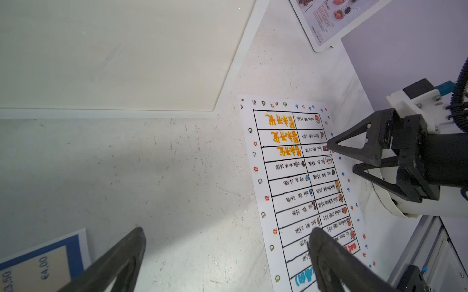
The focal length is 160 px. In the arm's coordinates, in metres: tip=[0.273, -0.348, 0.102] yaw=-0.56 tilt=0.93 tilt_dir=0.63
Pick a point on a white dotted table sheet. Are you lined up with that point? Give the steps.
White dotted table sheet: at (306, 198)
Spot straight below the gripper: (193, 226)
Gap right in the picture ≈ 0.162 m
Gap up in the picture ≈ 0.030 m
Picture right, in the arm's axes = (cos(yaw), sin(yaw)) = (cos(-0.56), sin(-0.56)) = (0.847, -0.531)
Picture up, in the arm's axes = (-sin(yaw), cos(yaw)) = (0.531, 0.847)
Move = gap right · picture right + gap up · picture up = 0.162 · (0.847, -0.531) + 0.030 · (0.531, 0.847) = (0.153, -0.061) m
Target = tip + move = (0.273, -0.348) + (0.153, -0.061) = (0.426, -0.409) m
Length of the move = √(0.153² + (-0.061)²) = 0.165 m
Lined up (within 0.02 m)? 0.165 ≥ 0.02, so no
